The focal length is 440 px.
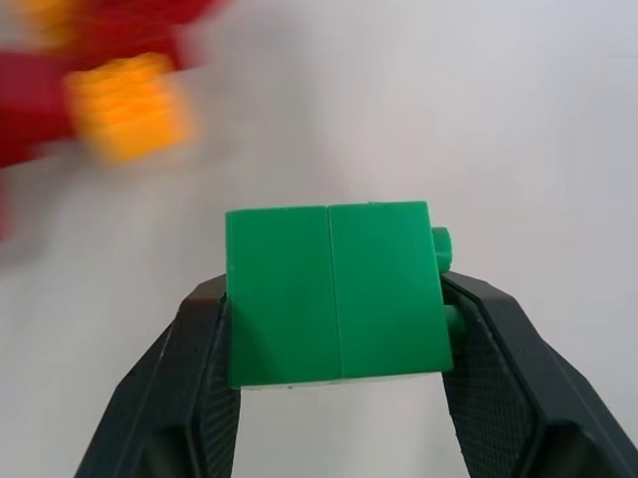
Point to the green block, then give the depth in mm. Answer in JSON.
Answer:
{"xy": [335, 293], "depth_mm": 80}

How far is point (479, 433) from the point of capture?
0.07 meters

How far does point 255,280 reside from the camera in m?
0.08

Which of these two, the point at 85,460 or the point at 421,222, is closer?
the point at 85,460

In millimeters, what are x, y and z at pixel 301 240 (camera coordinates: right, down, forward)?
(-3, 0, 83)

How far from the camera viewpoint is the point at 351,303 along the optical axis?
0.08 m

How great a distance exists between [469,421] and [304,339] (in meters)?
0.03

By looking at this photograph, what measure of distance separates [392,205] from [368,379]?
0.03m

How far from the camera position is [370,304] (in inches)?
3.14

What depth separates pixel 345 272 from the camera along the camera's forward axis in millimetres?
82

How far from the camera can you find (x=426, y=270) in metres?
0.08

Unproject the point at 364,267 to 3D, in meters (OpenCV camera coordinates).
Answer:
(0.008, 0.005, 0.082)

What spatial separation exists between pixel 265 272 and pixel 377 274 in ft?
0.07

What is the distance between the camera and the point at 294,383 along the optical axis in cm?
7.6

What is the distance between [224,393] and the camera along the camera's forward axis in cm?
7.2

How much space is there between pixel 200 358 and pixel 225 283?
0.02 m
